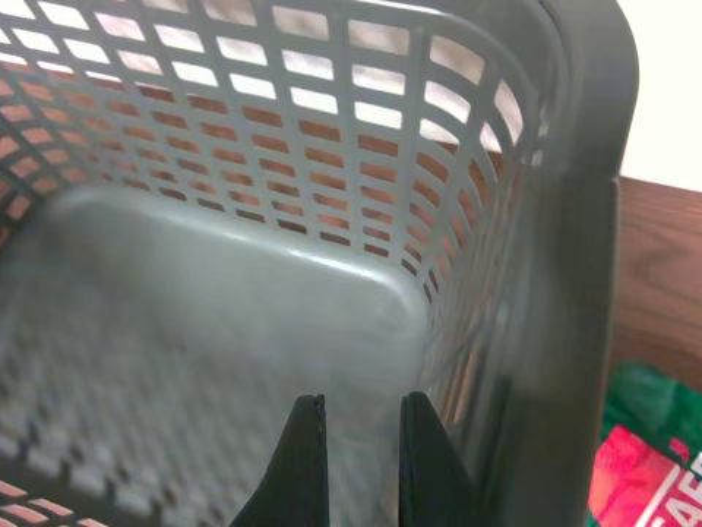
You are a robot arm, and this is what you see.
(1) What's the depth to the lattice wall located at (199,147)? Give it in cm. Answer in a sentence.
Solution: The distance from the camera to the lattice wall located at (199,147) is 32.4 cm.
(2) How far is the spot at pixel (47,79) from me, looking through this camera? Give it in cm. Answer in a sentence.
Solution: From where the picture was taken, the spot at pixel (47,79) is about 31.7 cm away.
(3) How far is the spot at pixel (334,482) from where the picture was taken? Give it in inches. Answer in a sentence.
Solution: From the viewpoint of this photo, the spot at pixel (334,482) is 12.3 in away.
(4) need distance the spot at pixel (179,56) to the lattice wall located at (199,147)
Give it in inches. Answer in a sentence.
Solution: The lattice wall located at (199,147) lies at a distance from the spot at pixel (179,56) of about 2.9 in.
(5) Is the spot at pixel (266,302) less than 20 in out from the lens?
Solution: Yes
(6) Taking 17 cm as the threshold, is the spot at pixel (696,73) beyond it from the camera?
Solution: Yes
